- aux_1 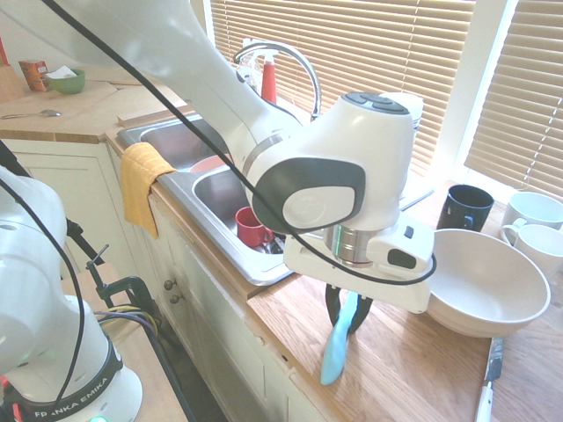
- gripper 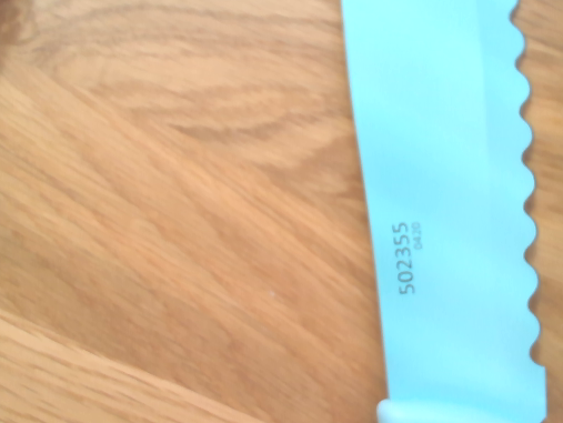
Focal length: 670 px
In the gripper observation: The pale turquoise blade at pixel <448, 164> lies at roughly 138 mm from the camera.
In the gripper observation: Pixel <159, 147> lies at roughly 142 mm from the camera.
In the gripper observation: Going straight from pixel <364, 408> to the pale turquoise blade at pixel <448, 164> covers 54 mm.
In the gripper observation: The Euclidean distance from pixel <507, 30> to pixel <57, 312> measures 111 mm.
